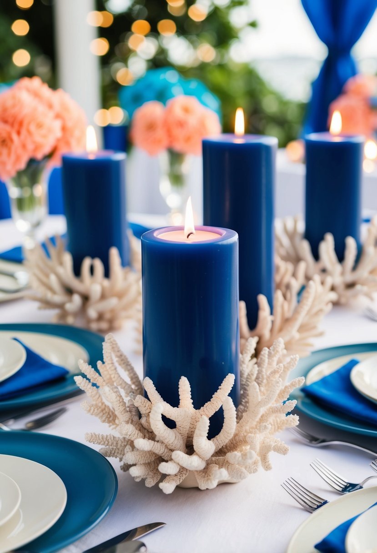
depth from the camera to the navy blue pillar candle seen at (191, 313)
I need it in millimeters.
That's 800 mm.

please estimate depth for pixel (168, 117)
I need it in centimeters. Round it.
Looks like 151 cm.

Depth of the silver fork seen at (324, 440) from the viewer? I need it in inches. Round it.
Estimated at 34 in.

